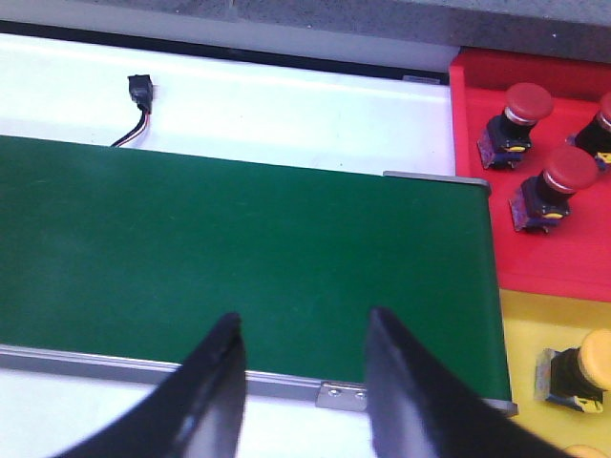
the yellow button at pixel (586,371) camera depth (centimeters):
28
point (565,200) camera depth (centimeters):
36
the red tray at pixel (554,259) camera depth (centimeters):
39
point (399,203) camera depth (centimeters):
33
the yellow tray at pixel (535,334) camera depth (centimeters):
36
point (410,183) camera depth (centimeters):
34
